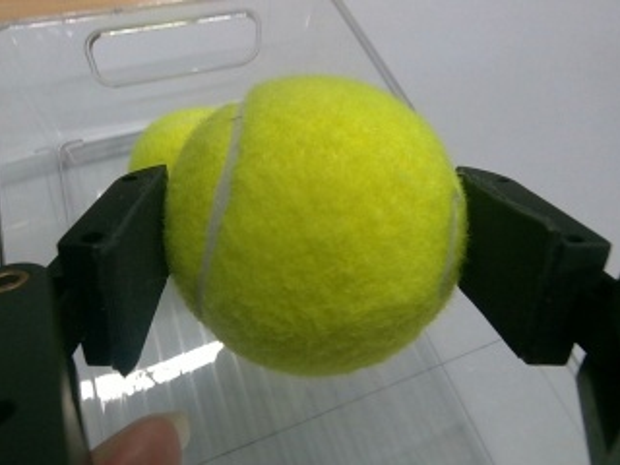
How far into the scene is the spot at <531, 349>, counting from the camera? Give it in m. Answer in a sentence.
From where the picture was taken, the spot at <531, 349> is about 0.084 meters away.
What's the distance to the tray near <49, 117> from the camera position? Give it in m. Answer in a sentence.
The distance from the camera to the tray near <49, 117> comes out to 0.226 meters.
The tray near <49, 117> from the ball near <328, 175>, distance? Give it in m. Answer in a sentence.
A string stretched from the tray near <49, 117> to the ball near <328, 175> would measure 0.220 meters.
Say which is more distant from the camera: the spot at <82, 159> or the spot at <545, 349>. Answer in a sentence.
From the camera's viewpoint, the farther of the spot at <82, 159> and the spot at <545, 349> is the spot at <82, 159>.
Looking at this photo, what's the depth of the ball near <328, 175>? Give it in m. Answer in a sentence.
Measured from the camera, the ball near <328, 175> is 0.074 meters away.
